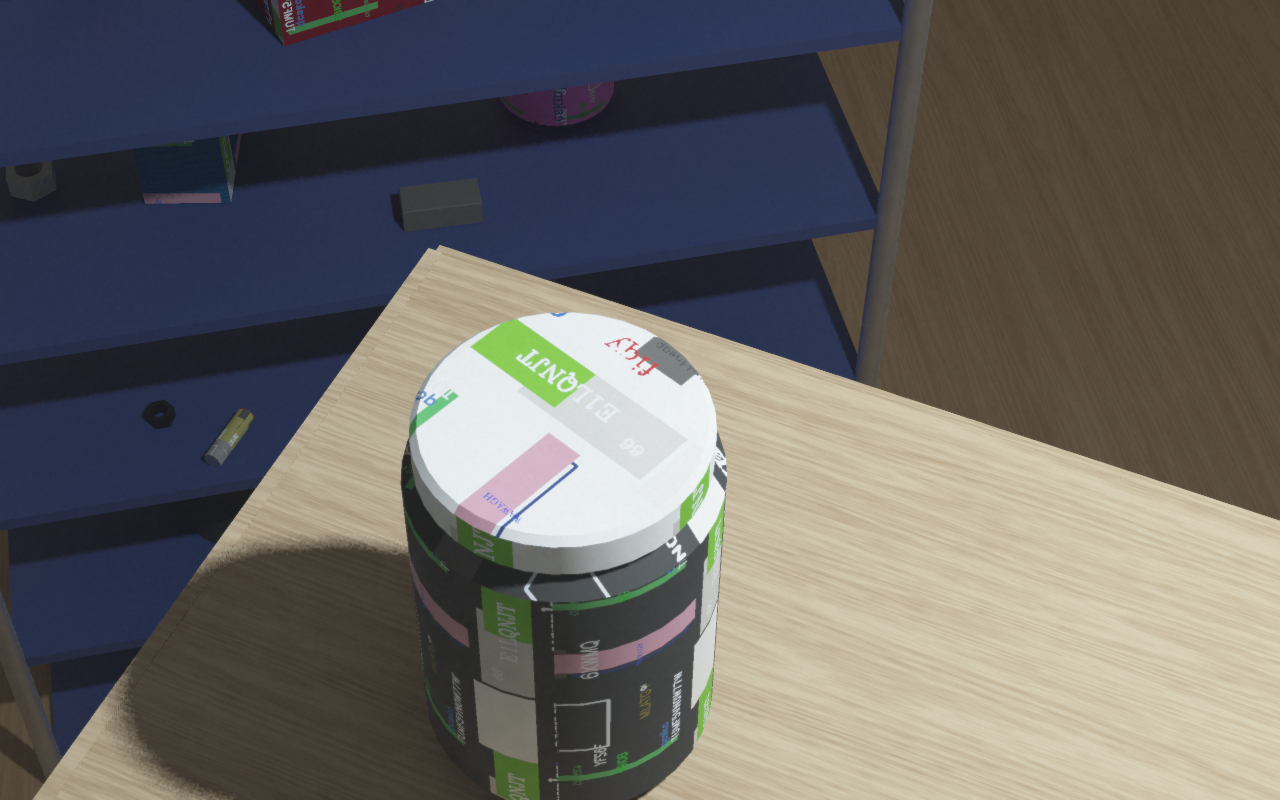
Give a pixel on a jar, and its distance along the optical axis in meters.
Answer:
(565, 555), 0.513 meters

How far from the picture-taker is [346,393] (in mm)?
708

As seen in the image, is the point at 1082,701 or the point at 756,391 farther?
the point at 756,391

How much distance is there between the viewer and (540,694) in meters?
0.554

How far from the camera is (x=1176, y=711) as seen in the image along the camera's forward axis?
63.0cm

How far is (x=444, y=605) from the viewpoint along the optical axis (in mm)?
546

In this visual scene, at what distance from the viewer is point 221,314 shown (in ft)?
4.731

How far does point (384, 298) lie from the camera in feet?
4.789

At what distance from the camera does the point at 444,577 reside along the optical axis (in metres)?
0.535

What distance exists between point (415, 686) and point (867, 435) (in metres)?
0.173

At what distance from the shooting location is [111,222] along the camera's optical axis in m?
1.499

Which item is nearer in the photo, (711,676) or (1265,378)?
(711,676)

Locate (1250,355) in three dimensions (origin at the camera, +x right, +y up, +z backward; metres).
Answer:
(0.619, 0.045, -2.145)

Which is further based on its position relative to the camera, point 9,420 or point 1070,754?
point 9,420

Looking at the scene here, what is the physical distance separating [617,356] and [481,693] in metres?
0.098

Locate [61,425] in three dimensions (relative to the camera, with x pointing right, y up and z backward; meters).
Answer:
(-0.437, -0.019, -1.601)

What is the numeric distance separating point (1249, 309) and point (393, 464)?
1663 mm

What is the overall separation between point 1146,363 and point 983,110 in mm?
402
